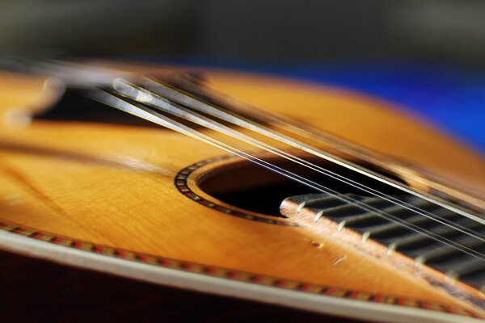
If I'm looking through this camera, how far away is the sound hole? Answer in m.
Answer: About 0.266 metres
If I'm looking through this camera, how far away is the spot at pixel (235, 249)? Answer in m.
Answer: About 0.199 metres
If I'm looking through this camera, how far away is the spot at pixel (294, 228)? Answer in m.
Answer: About 0.210 metres
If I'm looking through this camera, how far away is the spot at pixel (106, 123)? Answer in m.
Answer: About 0.287 metres
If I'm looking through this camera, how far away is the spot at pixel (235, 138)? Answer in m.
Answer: About 0.267 metres
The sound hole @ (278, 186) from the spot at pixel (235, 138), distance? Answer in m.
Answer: About 0.020 metres
